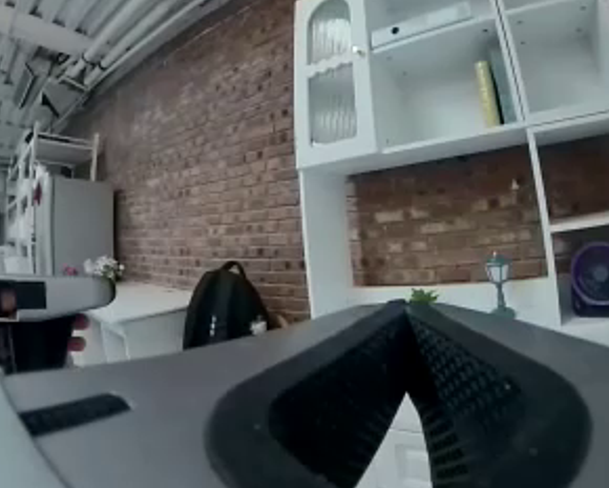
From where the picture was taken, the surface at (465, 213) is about 102.3 centimeters away.
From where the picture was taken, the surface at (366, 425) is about 9.8 centimeters away.
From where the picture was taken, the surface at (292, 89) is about 149.1 centimeters away.
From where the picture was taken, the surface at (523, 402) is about 5.6 centimeters away.
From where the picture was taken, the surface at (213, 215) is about 191.6 centimeters away.
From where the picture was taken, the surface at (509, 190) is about 91.3 centimeters away.
